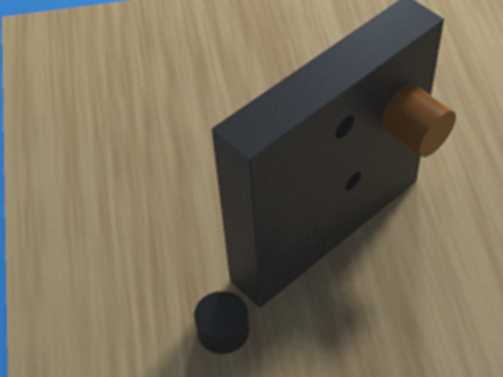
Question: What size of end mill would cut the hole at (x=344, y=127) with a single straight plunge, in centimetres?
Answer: 1.1

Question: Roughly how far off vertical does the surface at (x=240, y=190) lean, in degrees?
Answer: 0

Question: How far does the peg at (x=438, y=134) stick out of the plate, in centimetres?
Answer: 2.2

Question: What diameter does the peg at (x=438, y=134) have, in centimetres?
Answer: 2.4

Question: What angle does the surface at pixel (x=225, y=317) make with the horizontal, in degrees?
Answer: 0

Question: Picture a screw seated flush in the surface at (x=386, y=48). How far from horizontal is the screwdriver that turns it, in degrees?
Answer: 89

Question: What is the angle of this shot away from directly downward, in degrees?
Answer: 39

